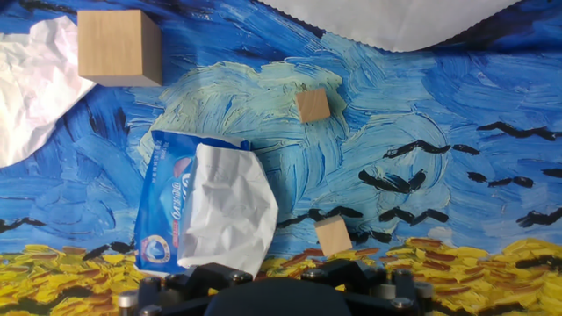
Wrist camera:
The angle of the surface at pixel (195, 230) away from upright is 72°.
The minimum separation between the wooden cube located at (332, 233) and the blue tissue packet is 3.9 inches.
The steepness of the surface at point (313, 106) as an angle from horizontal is 4°.
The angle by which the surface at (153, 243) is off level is 15°.
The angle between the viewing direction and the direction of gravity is 1°.
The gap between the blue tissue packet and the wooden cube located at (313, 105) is 2.2 inches.
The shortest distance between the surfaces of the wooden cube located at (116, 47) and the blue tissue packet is 1.9 inches.
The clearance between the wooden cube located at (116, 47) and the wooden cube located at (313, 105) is 5.5 inches.
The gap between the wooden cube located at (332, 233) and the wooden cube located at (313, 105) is 4.0 inches.
